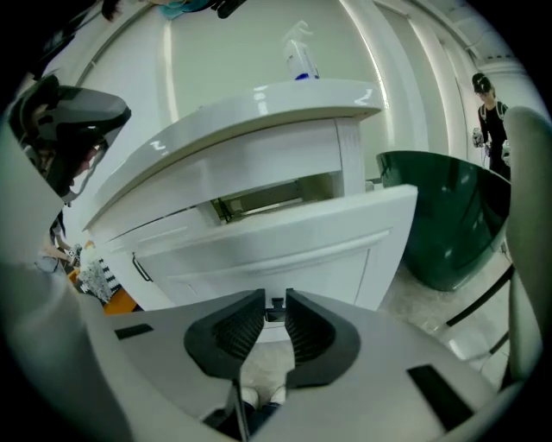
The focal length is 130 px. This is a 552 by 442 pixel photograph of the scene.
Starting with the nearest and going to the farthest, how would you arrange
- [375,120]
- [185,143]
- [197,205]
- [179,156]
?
[185,143] → [179,156] → [197,205] → [375,120]

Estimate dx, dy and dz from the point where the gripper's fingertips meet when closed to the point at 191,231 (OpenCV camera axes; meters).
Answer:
(-0.185, -0.033, 0.157)

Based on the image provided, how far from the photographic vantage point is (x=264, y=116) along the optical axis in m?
0.147

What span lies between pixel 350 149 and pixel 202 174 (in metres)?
0.275

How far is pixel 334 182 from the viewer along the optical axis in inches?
9.55

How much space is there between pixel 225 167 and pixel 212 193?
5.8 centimetres

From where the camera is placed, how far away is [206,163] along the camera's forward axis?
206 mm

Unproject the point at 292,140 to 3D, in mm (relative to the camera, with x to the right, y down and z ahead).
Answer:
(29, -138, 194)

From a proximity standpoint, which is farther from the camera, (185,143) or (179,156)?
(179,156)

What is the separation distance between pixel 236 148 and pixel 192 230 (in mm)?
200

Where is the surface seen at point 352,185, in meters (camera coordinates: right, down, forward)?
(0.147, -0.072, 0.223)

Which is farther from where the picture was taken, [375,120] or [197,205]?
[375,120]

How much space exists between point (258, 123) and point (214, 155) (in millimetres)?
94

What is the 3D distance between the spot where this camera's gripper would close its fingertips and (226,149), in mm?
215

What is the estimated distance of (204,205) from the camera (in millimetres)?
264

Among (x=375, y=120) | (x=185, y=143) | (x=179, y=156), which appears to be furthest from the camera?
(x=375, y=120)

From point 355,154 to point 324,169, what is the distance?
68 mm

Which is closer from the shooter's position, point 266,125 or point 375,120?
point 266,125

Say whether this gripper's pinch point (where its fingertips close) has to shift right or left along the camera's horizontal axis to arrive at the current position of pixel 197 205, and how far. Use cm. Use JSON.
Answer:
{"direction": "left", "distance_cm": 15.5}

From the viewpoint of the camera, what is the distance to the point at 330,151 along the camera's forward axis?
201 millimetres

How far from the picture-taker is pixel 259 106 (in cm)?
14.1

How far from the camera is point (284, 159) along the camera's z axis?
20.8 centimetres

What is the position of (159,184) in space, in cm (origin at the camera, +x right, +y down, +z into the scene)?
(-24.6, -8.2, 21.6)

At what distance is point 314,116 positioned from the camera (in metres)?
0.167

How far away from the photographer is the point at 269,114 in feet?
0.478

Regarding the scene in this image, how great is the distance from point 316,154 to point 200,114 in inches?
7.71
